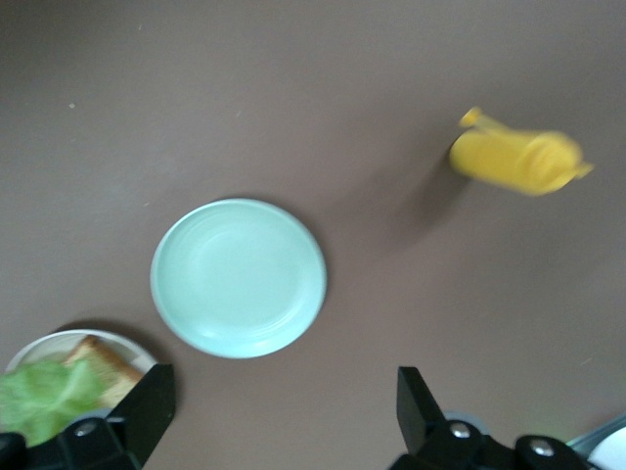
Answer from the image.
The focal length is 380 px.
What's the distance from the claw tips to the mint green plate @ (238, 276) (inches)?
I estimate 12.3 inches.
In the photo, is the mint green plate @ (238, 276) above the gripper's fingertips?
Yes.
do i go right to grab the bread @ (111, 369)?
No.
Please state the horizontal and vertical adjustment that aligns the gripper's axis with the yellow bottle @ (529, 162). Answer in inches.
Shift 7.3 inches to the right and 4.1 inches up.
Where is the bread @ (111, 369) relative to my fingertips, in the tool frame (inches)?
In the end effector's frame, the offset from the fingertips to the bread @ (111, 369) is 9.5 inches to the left, 5.6 inches down and 11.6 inches forward.
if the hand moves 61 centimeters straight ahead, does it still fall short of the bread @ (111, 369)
No.
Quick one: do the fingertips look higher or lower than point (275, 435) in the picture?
In the picture, the fingertips appear higher than point (275, 435).
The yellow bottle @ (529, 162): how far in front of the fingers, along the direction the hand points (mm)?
152 millimeters more.
